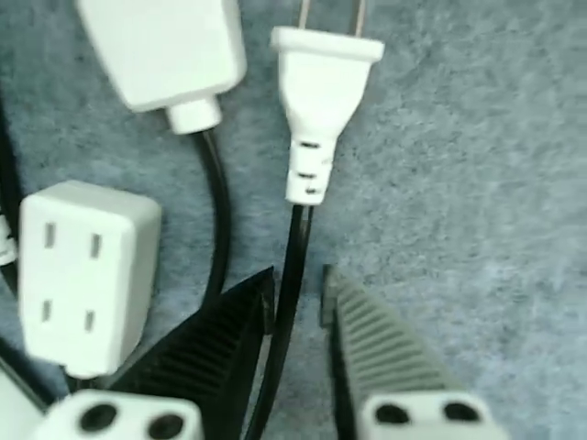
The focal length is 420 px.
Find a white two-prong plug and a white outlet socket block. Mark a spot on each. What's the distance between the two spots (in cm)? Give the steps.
White two-prong plug: pixel (323, 87), depth ~ 9.1 cm
White outlet socket block: pixel (83, 270), depth ~ 10.4 cm
Gap across the image ~ 7.1 cm
Depth gap = 10.4 - 9.1 = 1.3 cm
Straight-line distance = sqrt(gap across the image**2 + depth gap**2) = sqrt(7.1**2 + 1.3**2) = 7.2 cm
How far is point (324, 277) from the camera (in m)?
0.12
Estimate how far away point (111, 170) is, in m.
0.11
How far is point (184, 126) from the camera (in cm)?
9.8
